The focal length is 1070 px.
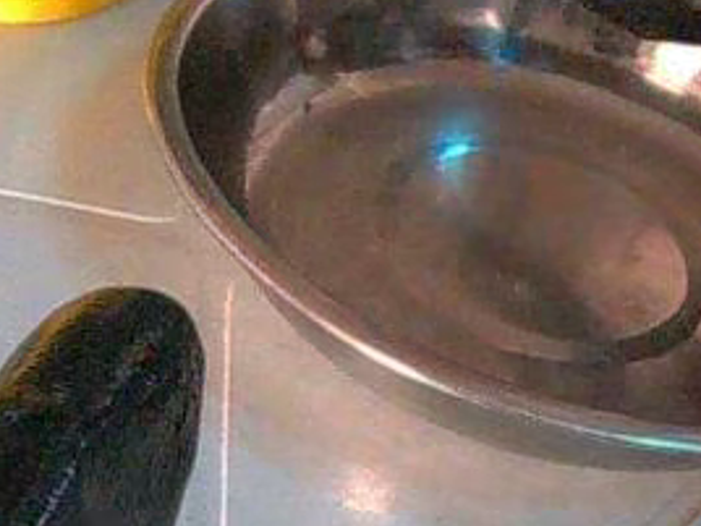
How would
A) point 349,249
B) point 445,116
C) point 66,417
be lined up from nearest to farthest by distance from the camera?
point 66,417 < point 349,249 < point 445,116

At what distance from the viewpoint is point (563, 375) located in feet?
0.63

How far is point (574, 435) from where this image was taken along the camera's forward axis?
0.15m

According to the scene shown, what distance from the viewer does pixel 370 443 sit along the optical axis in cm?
17.3

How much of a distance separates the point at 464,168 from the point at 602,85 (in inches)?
1.87

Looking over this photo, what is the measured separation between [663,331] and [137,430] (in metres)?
0.15

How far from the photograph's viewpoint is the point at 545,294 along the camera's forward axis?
209mm

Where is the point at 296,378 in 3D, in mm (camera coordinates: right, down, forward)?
(-9, 20, 181)

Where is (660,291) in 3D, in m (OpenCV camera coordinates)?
(0.065, 0.006, 0.215)

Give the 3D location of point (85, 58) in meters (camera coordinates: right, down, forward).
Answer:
(-0.058, -0.045, 0.244)

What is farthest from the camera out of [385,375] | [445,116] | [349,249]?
[445,116]

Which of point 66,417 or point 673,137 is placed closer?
point 66,417

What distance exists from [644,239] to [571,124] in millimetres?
40

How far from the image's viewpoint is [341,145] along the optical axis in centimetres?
23.1

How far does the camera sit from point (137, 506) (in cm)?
8.3

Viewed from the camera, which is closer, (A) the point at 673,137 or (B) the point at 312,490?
(B) the point at 312,490

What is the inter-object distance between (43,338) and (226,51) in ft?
0.45

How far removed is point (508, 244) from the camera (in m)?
0.22

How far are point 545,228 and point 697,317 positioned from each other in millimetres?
37

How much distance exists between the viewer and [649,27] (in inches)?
8.78

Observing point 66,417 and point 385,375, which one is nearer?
point 66,417

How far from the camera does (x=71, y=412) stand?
0.250 feet

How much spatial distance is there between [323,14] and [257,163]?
42 mm
